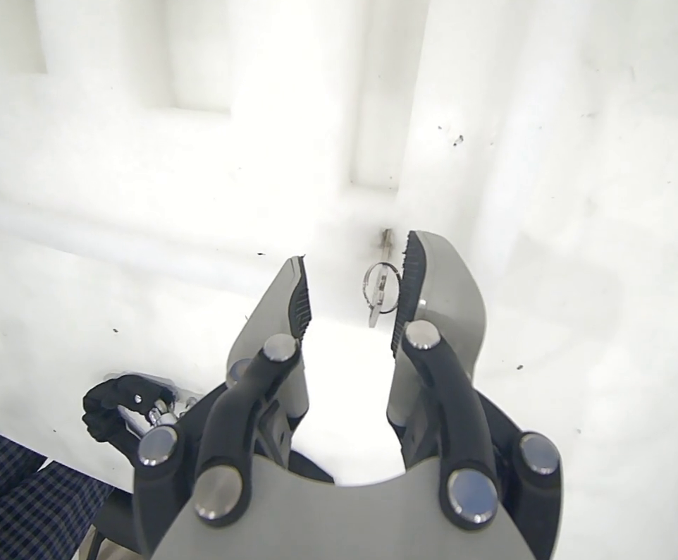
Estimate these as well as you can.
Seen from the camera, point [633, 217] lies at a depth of 0.14 metres.
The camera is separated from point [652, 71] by 0.11 metres.
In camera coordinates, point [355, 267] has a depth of 0.15 metres.
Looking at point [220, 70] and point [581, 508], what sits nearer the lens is point [220, 70].
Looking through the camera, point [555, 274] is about 0.16 metres away.
